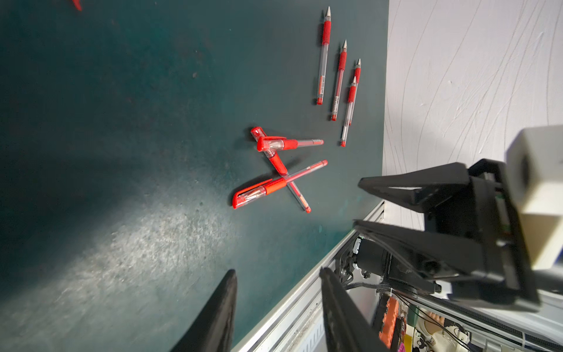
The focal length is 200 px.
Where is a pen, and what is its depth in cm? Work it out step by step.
Position in the image: (343, 53)
Endpoints: (334, 120), (345, 40)
Size in pixels = √((345 − 334)² + (120 − 40)²) = 81 px
Actual size ≈ 13.7 cm
Distance = focal length × actual size ÷ size in pixels = 200 × 13.7 ÷ 81 = 33.8 cm
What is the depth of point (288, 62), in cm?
23.4
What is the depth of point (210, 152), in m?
0.163
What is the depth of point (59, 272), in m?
0.102
